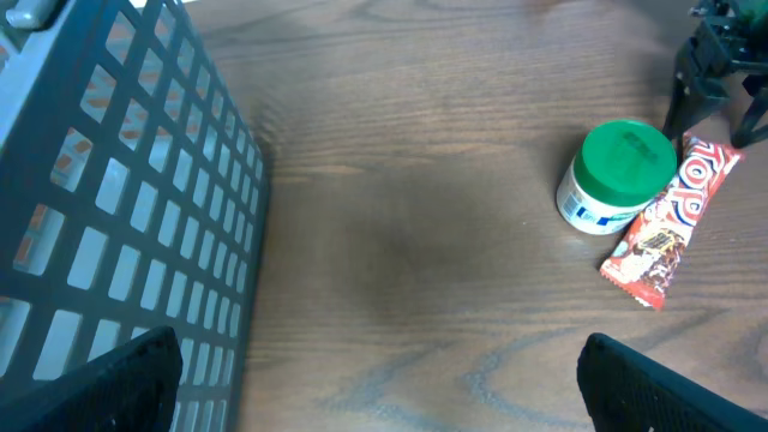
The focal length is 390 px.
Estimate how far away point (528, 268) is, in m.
0.350
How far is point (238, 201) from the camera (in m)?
0.324
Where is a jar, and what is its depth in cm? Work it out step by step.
Location: (622, 168)
Opposite edges: (567, 220), (657, 130)
Size in pixels = √((657 - 567)² + (220 - 130)²) = 127 px
Actual size ≈ 9.8 cm
Depth = focal length · actual size / size in pixels = 390 · 9.8 / 127 = 30.1 cm
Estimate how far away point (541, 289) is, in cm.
34.2
